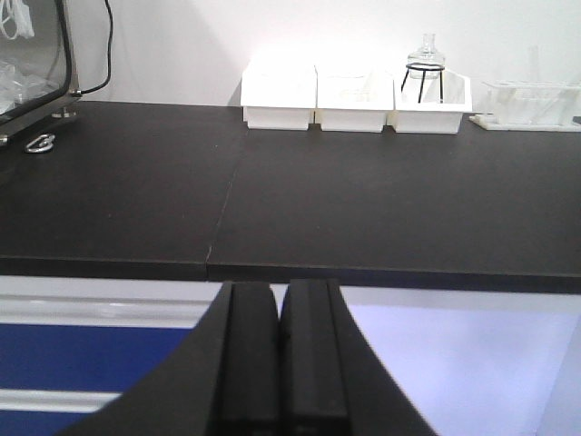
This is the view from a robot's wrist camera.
distance from camera to the surface at [377, 390]? Measure in cm. Leave out the unit.
7.6
distance from the surface at [82, 193] to the surface at [357, 385]? Measure in cm. Leave out the unit.
60.3
What is the distance between the camera and the surface at [471, 213]? Measure in cm. Leave out the unit.
58.6
If you stretched a string from the surface at [194, 254] straight to the surface at [73, 263], how long would it be? Measure in cm. Leave out the unit.
12.5
